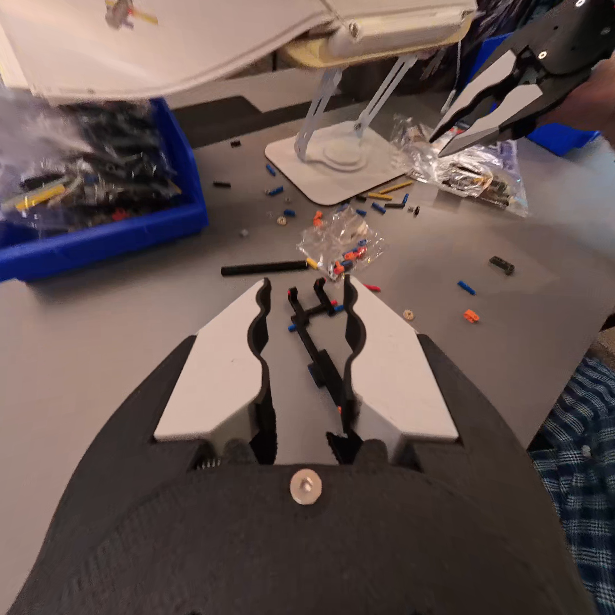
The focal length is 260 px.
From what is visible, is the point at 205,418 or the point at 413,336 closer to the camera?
the point at 205,418

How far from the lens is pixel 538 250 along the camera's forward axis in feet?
1.294

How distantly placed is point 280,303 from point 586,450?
0.339 metres

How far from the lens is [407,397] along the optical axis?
7.0 cm

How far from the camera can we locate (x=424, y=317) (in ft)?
1.014

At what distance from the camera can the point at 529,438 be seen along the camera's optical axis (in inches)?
10.06

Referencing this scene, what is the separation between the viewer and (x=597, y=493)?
0.738 ft

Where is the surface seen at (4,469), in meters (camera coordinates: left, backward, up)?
(0.228, -0.195, -0.122)

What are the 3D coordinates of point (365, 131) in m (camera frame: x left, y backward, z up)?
(-0.111, -0.491, 0.336)

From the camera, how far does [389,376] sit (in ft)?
0.251

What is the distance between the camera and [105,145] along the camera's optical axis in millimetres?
241

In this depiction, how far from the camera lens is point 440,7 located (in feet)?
0.978

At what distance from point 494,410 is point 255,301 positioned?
0.089m

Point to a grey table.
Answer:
(100, 332)

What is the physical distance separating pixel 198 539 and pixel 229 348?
0.051 metres

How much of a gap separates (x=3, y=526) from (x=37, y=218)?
244 mm

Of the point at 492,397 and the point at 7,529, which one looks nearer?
the point at 7,529

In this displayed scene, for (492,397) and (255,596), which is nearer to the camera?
(255,596)
